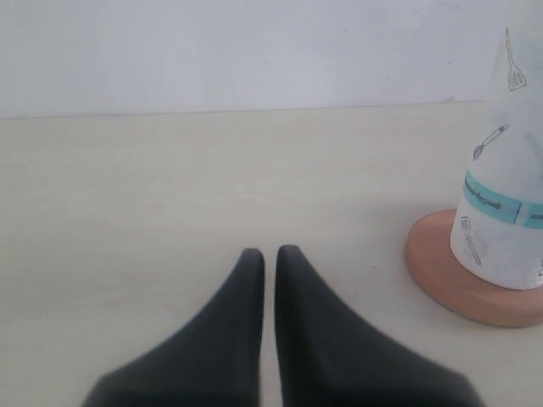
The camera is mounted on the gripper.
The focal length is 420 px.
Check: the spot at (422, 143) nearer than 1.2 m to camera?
yes
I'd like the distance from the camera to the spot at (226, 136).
The picture puts the spot at (226, 136) at a depth of 0.584 m.
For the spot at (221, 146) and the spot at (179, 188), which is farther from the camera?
Of the spot at (221, 146) and the spot at (179, 188), the one with the larger depth is the spot at (221, 146).
